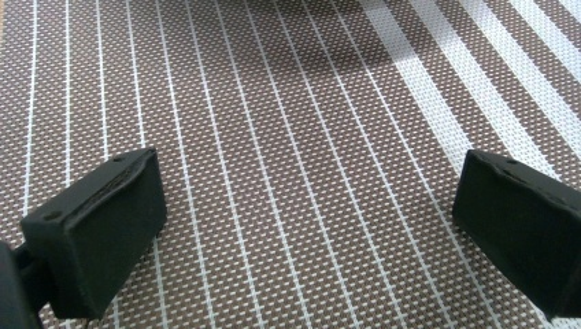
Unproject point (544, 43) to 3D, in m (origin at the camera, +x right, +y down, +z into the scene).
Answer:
(0.109, -0.052, 0.127)

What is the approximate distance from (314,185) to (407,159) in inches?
1.35

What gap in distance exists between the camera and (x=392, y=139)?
0.107 meters

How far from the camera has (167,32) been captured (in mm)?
125

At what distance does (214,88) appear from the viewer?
114 millimetres

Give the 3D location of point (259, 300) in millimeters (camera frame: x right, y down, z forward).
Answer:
(-9, 39, 85)

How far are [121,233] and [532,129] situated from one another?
0.452ft

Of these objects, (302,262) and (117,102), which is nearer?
(302,262)

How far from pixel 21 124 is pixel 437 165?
0.488 feet

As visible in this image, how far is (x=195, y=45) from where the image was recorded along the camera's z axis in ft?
0.401

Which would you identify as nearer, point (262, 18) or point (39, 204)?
point (39, 204)

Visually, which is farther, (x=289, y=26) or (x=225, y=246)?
(x=289, y=26)

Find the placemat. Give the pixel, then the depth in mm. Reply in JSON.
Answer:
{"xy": [478, 76], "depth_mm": 119}

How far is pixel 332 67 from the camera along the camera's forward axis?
119 millimetres

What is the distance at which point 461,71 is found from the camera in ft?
0.393

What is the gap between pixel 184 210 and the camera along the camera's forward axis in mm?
95

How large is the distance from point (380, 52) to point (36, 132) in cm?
13.4

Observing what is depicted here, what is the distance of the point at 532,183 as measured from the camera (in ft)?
0.213
